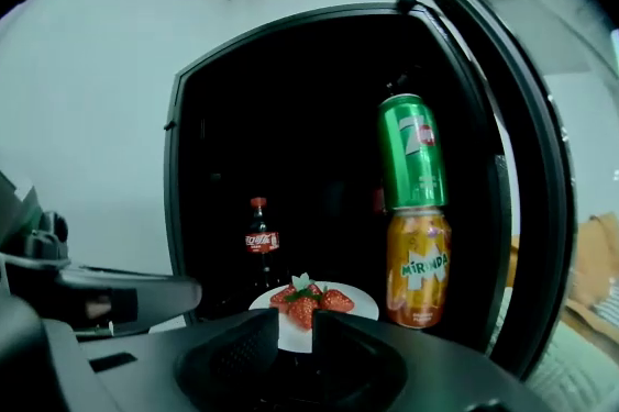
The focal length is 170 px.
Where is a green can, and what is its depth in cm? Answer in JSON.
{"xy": [411, 156], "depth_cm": 12.1}
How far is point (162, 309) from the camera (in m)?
0.09
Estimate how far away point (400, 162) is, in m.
0.13
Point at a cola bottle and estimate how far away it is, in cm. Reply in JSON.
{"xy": [267, 269], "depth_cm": 27.8}
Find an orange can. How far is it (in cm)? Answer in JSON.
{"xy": [419, 231], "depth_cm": 12.3}
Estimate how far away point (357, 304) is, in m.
0.19
